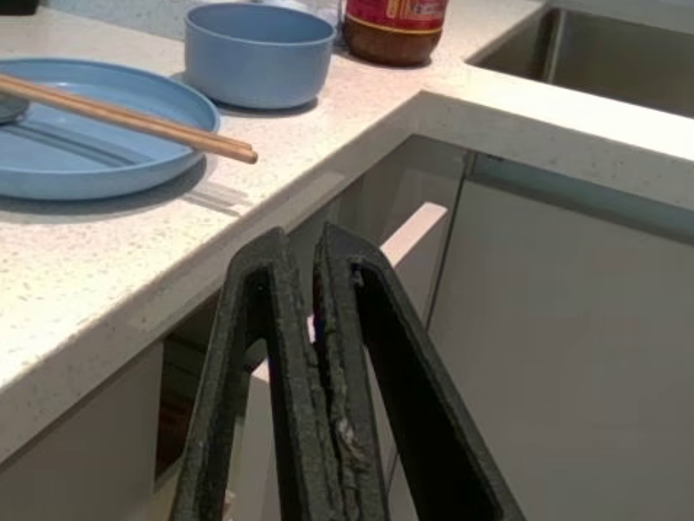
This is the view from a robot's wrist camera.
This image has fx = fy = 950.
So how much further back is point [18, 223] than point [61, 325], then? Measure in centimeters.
7.6 centimeters.
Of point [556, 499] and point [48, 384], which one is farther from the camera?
The farther one is point [556, 499].
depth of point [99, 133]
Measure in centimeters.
About 59.7 centimeters from the camera.
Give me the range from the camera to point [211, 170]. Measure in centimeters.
Roughly 58.8 centimeters.
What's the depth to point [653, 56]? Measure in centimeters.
119.1 centimeters or so.
